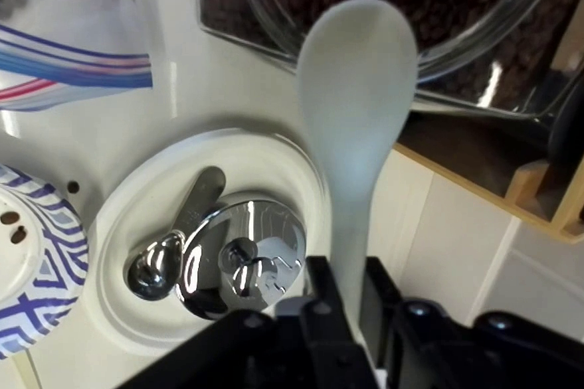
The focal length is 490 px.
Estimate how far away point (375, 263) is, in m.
0.161
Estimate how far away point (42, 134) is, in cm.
30.2
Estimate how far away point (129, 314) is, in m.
0.409
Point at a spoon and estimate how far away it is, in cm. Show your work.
Location: (153, 271)
Opposite edges: (139, 296), (203, 169)
Size in pixels = √((203 - 139)² + (296 - 169)²) = 142 px
Real size ≈ 11.0 cm
Distance from the camera = focal length · real size / size in pixels = 490 · 11.0 / 142 = 38.0 cm
